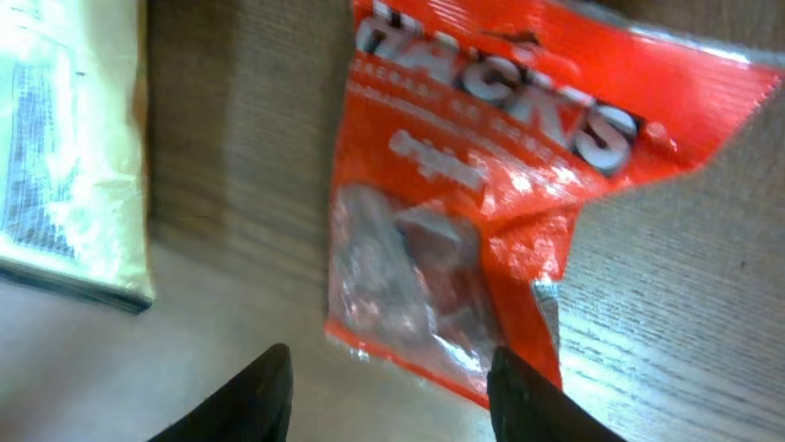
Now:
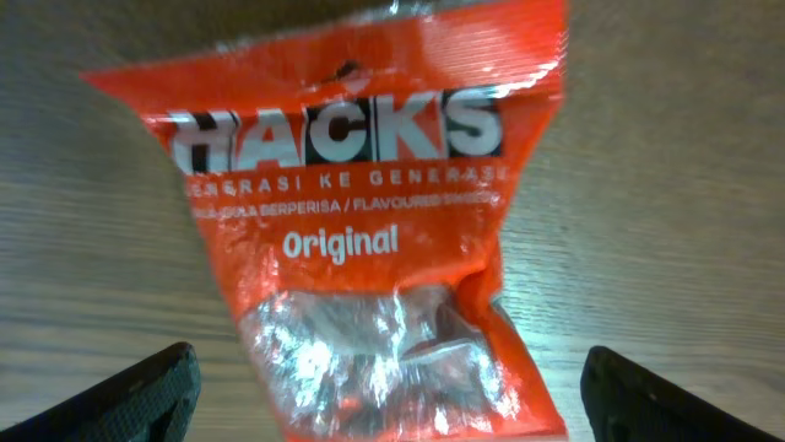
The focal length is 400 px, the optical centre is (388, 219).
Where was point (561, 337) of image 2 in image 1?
[702, 372]
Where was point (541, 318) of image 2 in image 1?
[685, 347]
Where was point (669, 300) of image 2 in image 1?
out of view
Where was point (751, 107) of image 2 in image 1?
out of view
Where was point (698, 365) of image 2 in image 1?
out of view
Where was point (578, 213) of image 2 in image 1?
[766, 252]
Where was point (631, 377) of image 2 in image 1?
on the gripper
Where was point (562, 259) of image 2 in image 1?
[729, 295]
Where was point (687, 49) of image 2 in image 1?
out of view
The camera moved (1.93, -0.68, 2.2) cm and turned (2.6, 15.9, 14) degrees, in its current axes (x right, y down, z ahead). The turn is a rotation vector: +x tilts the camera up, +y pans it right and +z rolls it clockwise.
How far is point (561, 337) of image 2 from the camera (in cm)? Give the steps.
Match in image 1: (702, 372)
Lens distortion: small
Without the rotation = (702, 372) rotated by (-2.6, -15.9, -14) degrees = (579, 310)
Shift in y = 310 - 337 = -27 px
Pixels from centre = 310 - 219 = 91 px
Depth = (focal length * move down - pixels from centre * move ahead) / shift = (400 * (-0.68) - 91 * 2.2) / (-27) = (-272 - 200.2) / (-27) = -472.2 / (-27) = 17.5 cm
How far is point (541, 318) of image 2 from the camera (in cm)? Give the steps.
Match in image 1: (685, 347)
Lens distortion: small
Without the rotation = (685, 347) rotated by (-2.6, -15.9, -14) degrees = (562, 293)
Shift in y = 293 - 318 = -25 px
Pixels from centre = 293 - 219 = 74 px
Depth = (focal length * move down - pixels from centre * move ahead) / shift = (400 * (-0.68) - 74 * 2.2) / (-25) = (-272 - 162.8) / (-25) = -434.8 / (-25) = 17.4 cm
